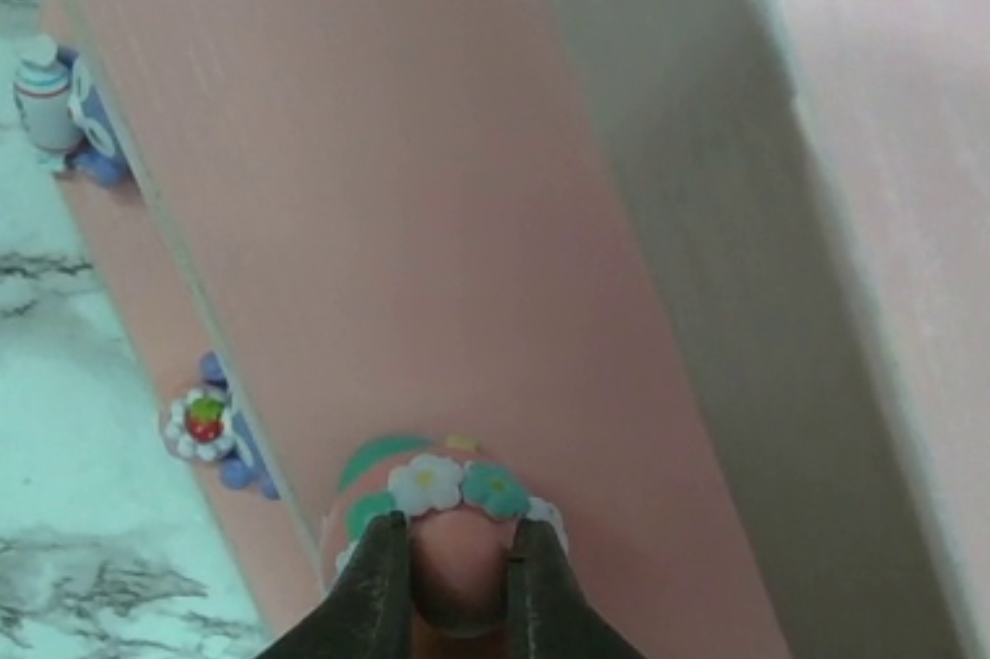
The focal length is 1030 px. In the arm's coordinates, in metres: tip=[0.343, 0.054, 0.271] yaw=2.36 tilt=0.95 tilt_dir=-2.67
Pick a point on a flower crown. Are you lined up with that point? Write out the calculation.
Flower crown: at (454, 483)
Where the gripper would land if it went straight down: (470, 539)
Gap right in the image ≈ 0.000 m
Gap up in the image ≈ 0.008 m
Image right, in the arm's axes = (cos(yaw), sin(yaw)) = (cos(2.36), sin(2.36)) = (-0.710, 0.704)
Image up, in the arm's axes = (-sin(yaw), cos(yaw)) = (-0.704, -0.710)
Move = gap right × image right + gap up × image up = 0.000 × (-0.710, 0.704) + 0.008 × (-0.704, -0.710) = (-0.006, -0.006) m
Target = tip + move = (0.343, 0.054) + (-0.006, -0.006) = (0.337, 0.048) m
Distance to move = √((-0.006)² + (-0.006)²) = 0.008 m
Lined up (within 0.02 m)? 0.008 < 0.02, so yes
